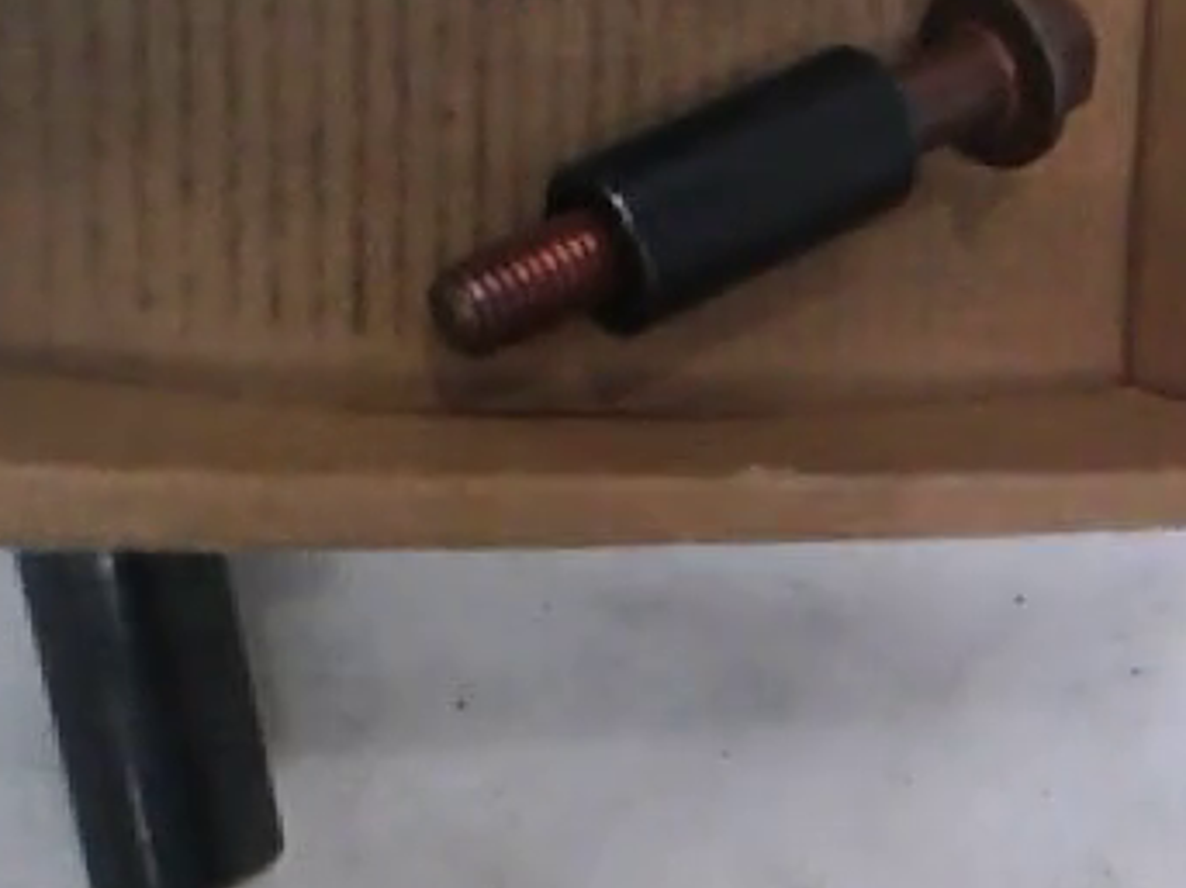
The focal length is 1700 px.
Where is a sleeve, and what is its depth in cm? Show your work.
Pixel: (146, 730)
Edge pixels: (55, 738), (254, 694)
Apparent size = sqrt((254 - 55)**2 + (738 - 694)**2) = 204 px
Physical size ~ 1.8 cm
Distance = focal length * physical size / apparent size = 1700 * 1.8 / 204 = 15.0 cm
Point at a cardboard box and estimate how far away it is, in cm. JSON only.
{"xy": [572, 468], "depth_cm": 13.7}
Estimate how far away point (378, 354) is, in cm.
16.5
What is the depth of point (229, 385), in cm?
15.9
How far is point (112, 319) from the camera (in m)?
0.154
